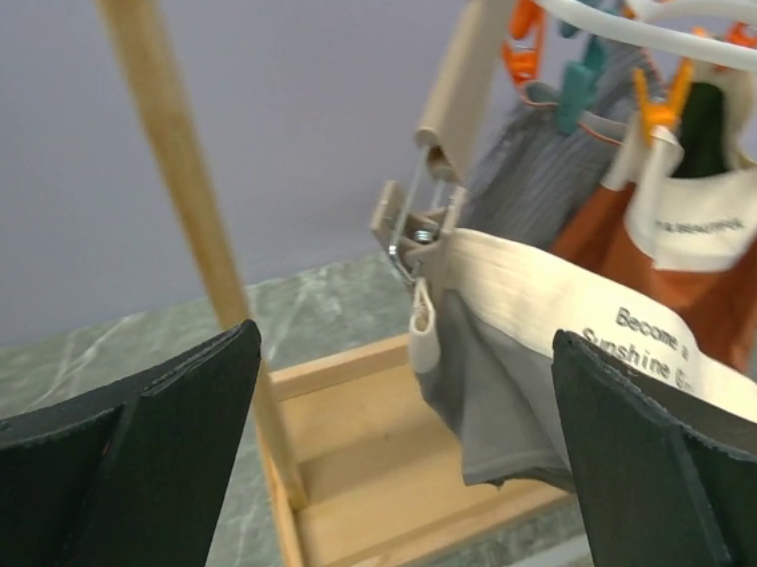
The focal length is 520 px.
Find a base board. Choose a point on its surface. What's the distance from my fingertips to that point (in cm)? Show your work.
Where the fingertips would meet: at (404, 339), depth ≈ 14.9 cm
Base board: at (393, 506), depth ≈ 56.3 cm
Ahead = object depth − fingertip depth = 56.3 − 14.9 = 41.4 cm
Right of the fingertips ≈ -2.9 cm
Down from the fingertips ≈ 23.0 cm
Distance = √(ahead² + right² + down²) = √(41.4² + (-2.9)² + 23.0²) = 47.4 cm
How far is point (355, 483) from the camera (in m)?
0.57
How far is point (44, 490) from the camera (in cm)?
6.7
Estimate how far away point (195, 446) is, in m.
0.11
